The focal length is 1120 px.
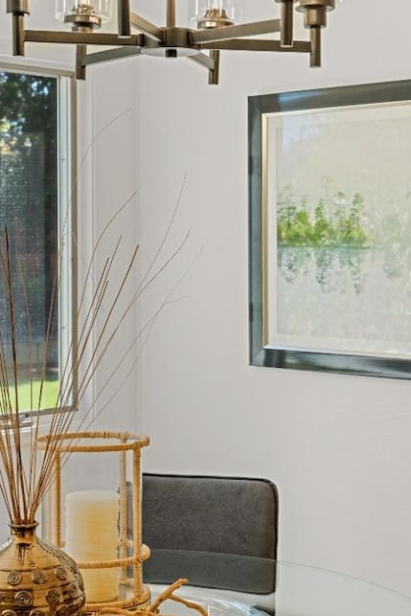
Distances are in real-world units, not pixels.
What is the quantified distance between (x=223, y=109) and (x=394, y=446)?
1.38 metres

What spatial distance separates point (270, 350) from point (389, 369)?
507 millimetres

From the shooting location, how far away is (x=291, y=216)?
3836 mm

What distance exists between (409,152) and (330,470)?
42.9 inches

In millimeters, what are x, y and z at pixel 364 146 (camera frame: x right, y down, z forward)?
(516, -524, 3624)

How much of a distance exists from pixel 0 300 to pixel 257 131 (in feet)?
3.61

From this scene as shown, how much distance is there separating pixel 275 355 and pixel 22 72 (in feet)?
4.55

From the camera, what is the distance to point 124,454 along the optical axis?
2379mm

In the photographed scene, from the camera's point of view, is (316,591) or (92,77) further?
(92,77)

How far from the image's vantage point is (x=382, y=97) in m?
3.56

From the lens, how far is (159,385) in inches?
170

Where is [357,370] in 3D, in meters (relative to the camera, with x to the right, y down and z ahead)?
(0.50, 0.20, 3.66)

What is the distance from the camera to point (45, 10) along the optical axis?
13.4 feet

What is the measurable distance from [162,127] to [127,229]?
420mm

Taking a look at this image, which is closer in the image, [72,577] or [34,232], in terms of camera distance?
[72,577]

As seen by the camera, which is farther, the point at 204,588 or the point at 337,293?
the point at 337,293

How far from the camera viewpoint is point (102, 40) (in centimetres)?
202

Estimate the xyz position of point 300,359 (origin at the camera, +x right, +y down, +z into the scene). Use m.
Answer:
(0.33, 0.18, 3.83)

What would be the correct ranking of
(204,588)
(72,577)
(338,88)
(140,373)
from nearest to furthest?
(72,577), (204,588), (338,88), (140,373)

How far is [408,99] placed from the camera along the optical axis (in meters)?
3.50

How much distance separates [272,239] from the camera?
3.91 m

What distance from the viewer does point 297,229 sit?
3820 mm

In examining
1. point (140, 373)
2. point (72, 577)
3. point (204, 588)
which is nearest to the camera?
point (72, 577)
